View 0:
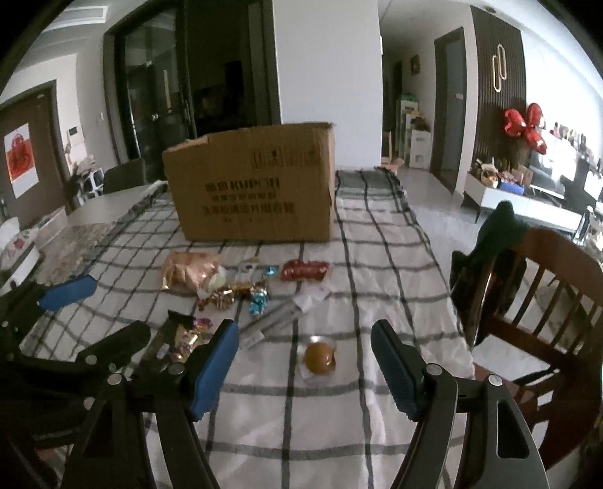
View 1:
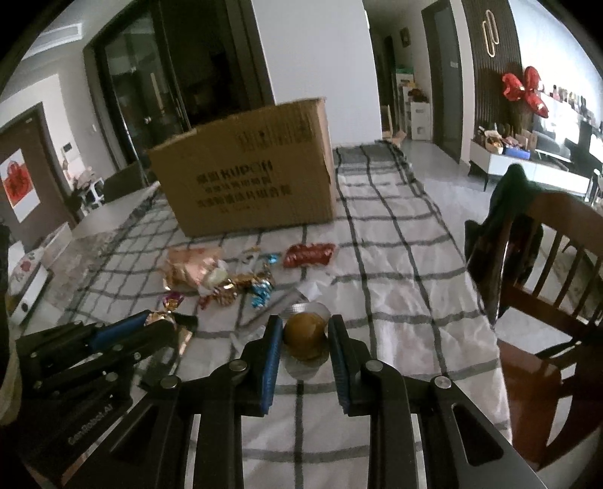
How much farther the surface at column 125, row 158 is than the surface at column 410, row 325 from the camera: 129.9cm.
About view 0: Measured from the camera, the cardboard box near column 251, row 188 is 27.3cm away.
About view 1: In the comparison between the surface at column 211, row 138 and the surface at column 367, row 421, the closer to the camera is the surface at column 367, row 421.
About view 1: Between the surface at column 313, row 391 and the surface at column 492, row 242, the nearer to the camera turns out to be the surface at column 313, row 391.
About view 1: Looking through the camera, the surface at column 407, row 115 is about 270.9cm away.
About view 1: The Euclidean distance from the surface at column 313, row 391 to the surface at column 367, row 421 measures 4.5cm.
